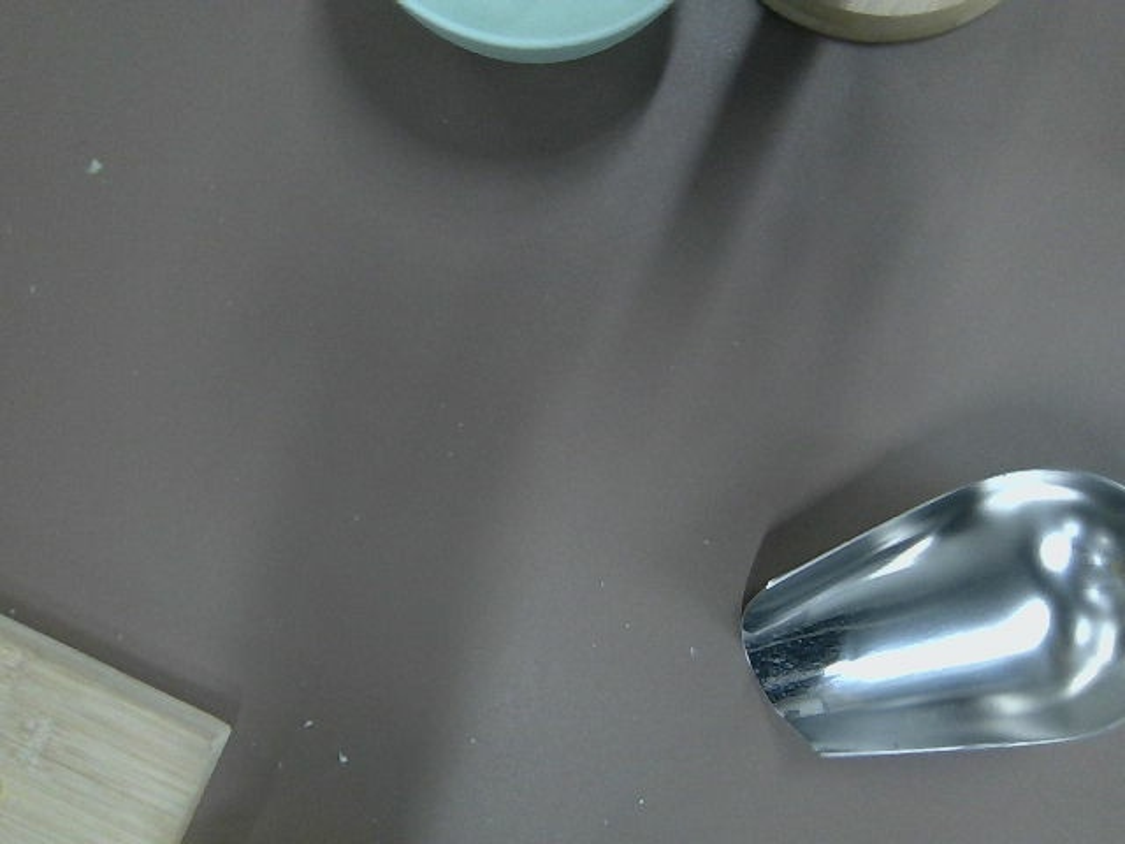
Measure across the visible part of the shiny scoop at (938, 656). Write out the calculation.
True size ≈ 9.4 cm
Endpoints: (929, 501), (944, 752)
Size in pixels = sqrt((944 - 929)^2 + (752 - 501)^2) = 251 px
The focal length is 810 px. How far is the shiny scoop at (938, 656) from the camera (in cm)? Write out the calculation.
Depth = focal length * true size / size in pixels = 810 * 9.4 / 251 = 30.3 cm
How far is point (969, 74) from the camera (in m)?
0.30
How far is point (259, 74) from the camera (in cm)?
30.7
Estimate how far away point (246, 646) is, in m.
0.32
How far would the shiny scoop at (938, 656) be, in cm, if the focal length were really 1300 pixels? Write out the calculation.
Depth = focal length * true size / size in pixels = 1300 * 9.4 / 251 = 48.7 cm
